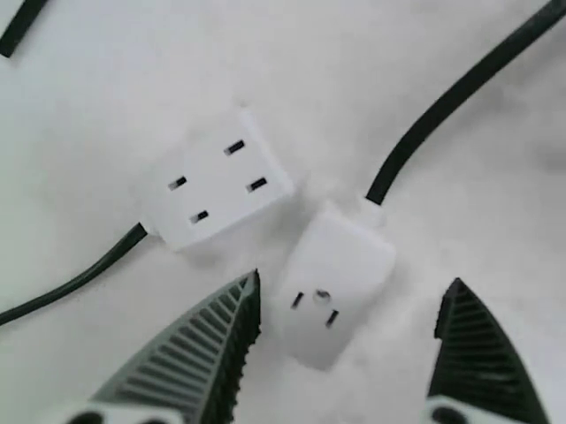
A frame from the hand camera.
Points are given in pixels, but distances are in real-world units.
**Question:** Work out how far point (36, 48) is from point (145, 276). Use a full sentence.
**Answer:** Point (36, 48) and point (145, 276) are 8.2 cm apart.

**Question:** nearer the camera? point (530, 406) or point (294, 156)
Use a full sentence.
**Answer:** Comparing point (530, 406) and point (294, 156), the smaller distance from the camera belongs to point (530, 406).

**Question:** Assess if point (52, 334) is at a larger distance from the camera than point (384, 205).
**Answer:** yes

**Question:** how far is point (530, 406) from point (384, 205) in real life
Use a full sentence.
**Answer:** The direct distance between point (384, 205) and point (530, 406) works out to 6.4 cm.

